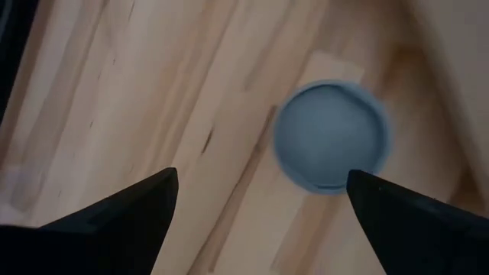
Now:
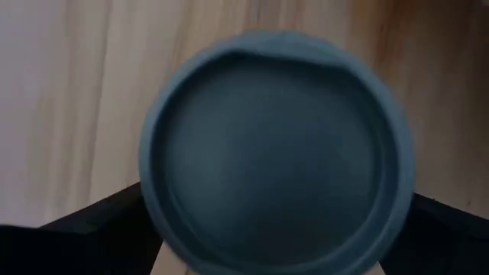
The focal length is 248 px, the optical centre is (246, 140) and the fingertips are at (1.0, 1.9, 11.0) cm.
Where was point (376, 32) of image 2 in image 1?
[386, 71]
